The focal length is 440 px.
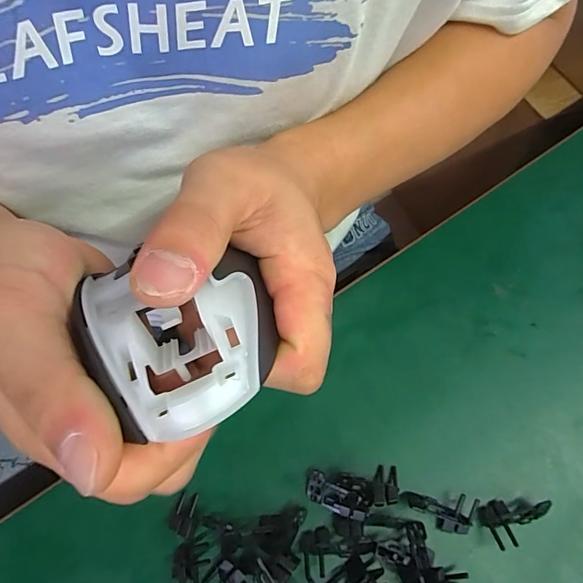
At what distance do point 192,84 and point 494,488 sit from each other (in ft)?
1.020

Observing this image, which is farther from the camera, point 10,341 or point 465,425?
point 465,425

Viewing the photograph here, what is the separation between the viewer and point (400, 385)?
32.6 centimetres

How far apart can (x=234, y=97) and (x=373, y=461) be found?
248 mm

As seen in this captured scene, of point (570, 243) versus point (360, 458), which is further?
point (570, 243)

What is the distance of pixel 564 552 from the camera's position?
10.95 inches

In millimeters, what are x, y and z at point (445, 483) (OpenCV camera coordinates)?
(105, 130, 297)

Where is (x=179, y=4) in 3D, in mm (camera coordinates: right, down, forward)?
(-46, -119, 181)

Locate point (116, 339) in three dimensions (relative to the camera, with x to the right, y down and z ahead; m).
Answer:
(-0.057, 0.015, 0.141)

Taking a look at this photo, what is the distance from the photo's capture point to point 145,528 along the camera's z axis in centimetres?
28.4

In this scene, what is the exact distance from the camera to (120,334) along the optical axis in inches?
5.56

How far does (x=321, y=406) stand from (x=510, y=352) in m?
0.153

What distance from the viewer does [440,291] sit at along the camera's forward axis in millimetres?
358

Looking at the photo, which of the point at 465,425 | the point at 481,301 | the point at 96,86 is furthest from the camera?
the point at 481,301

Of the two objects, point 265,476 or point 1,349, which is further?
point 265,476

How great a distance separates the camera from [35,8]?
0.174m

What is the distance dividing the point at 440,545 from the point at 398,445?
6.6 cm

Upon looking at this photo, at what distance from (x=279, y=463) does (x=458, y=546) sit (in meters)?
0.128

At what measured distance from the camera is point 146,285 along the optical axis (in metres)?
0.132

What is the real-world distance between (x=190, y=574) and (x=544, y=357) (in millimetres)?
293

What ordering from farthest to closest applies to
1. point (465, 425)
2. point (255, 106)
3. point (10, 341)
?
1. point (465, 425)
2. point (255, 106)
3. point (10, 341)

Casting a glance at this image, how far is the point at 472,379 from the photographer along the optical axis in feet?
1.072

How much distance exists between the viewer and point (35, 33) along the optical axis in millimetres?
179
